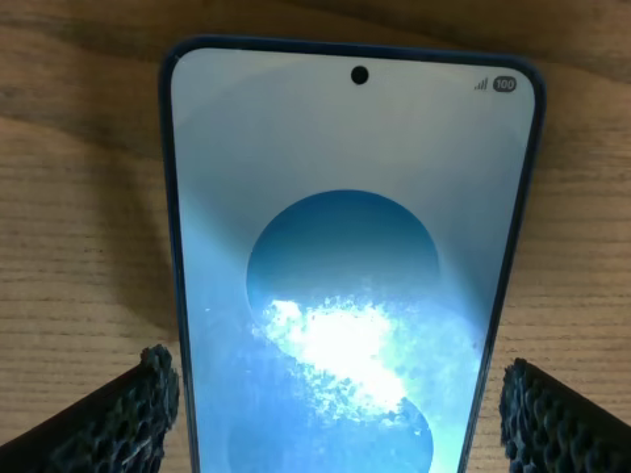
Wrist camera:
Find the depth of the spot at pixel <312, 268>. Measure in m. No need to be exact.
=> 0.10 m
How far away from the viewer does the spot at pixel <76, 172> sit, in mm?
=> 96 mm
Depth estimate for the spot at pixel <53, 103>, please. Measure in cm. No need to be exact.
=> 9 cm
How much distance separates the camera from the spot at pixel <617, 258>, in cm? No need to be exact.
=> 10 cm
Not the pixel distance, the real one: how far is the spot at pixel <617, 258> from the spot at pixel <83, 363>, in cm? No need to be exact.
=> 14 cm
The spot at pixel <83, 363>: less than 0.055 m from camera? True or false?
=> False
